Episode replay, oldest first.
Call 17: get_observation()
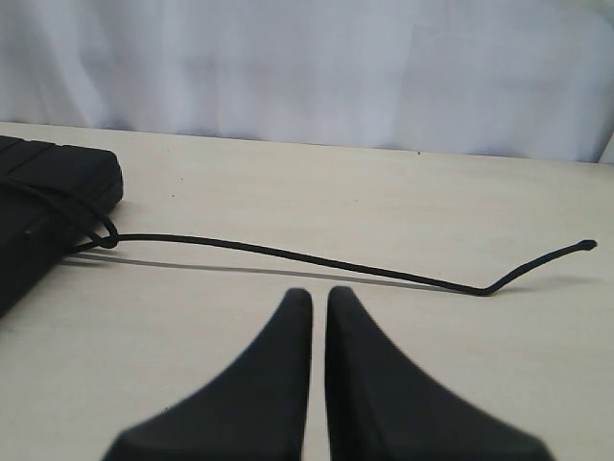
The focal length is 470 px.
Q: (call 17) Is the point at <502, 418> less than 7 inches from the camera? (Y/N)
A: N.
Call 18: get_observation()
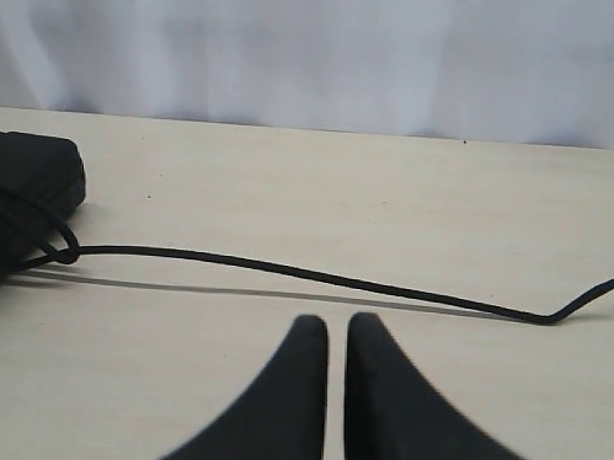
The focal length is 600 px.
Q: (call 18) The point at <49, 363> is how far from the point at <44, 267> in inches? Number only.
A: 4.2
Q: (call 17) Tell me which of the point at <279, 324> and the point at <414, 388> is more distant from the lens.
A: point at <279, 324>
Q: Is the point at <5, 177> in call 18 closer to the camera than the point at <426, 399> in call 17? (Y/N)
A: N.
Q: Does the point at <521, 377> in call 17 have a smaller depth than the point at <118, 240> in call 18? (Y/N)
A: Y.
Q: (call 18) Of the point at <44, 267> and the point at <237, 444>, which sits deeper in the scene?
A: point at <44, 267>
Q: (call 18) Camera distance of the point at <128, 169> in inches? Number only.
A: 24.2
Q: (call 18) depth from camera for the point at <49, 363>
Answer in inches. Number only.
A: 15.2
